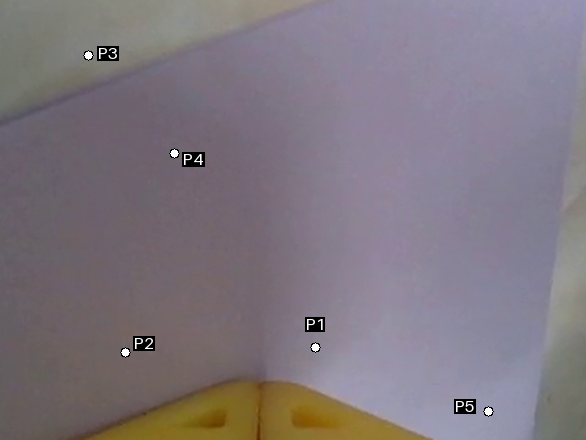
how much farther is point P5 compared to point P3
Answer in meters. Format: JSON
{"value_m": 0.087}
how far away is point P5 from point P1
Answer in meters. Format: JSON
{"value_m": 0.063}
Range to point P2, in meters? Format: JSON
{"value_m": 0.078}
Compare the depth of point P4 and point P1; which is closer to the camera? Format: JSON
{"value": "point P4"}
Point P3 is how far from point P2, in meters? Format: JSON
{"value_m": 0.033}
